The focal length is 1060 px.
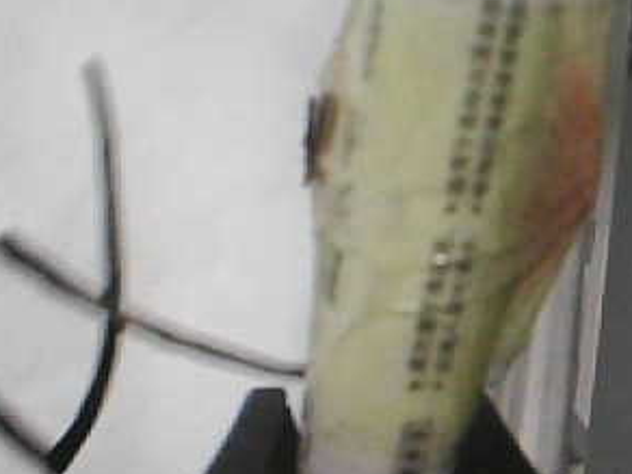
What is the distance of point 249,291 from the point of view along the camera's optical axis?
0.644 ft

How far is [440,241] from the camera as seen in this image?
88mm

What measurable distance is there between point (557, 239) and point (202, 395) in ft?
0.332

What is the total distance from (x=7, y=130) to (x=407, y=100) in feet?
0.354

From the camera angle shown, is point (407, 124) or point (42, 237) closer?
point (407, 124)

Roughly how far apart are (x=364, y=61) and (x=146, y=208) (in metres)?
0.107

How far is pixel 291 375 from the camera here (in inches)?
7.82

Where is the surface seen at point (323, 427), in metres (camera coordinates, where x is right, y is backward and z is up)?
(0.001, -0.096, -0.017)

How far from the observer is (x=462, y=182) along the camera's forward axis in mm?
87

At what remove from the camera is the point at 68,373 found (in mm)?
177

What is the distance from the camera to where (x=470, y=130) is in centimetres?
8.5

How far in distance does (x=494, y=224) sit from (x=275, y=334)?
11.2 centimetres

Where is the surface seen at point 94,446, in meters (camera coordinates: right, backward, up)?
(-0.036, -0.179, -0.034)

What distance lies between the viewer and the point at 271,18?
0.205m

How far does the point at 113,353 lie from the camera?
18.2cm

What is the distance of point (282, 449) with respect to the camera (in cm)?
9.8

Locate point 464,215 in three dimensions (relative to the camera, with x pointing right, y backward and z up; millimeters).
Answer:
(12, -88, 2)

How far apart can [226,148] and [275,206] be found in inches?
0.57

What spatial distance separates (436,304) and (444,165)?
0.040 feet

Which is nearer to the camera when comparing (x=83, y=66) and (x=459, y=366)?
(x=459, y=366)

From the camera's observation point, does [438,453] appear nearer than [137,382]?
Yes
